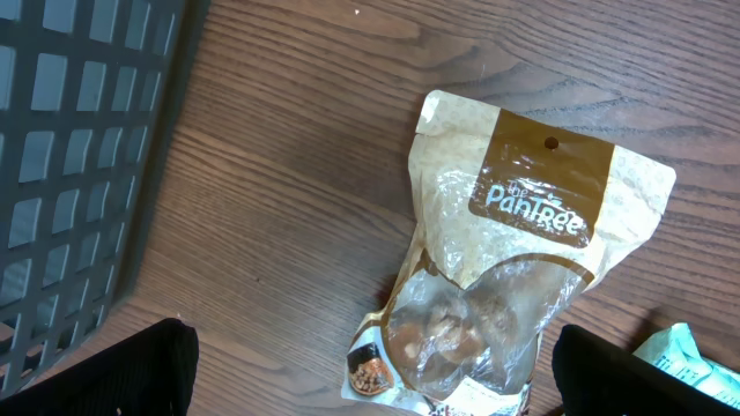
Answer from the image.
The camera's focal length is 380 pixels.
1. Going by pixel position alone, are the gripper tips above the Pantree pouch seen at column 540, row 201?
no
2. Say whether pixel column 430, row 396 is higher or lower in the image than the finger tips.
lower
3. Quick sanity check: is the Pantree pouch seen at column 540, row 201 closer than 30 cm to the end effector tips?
yes
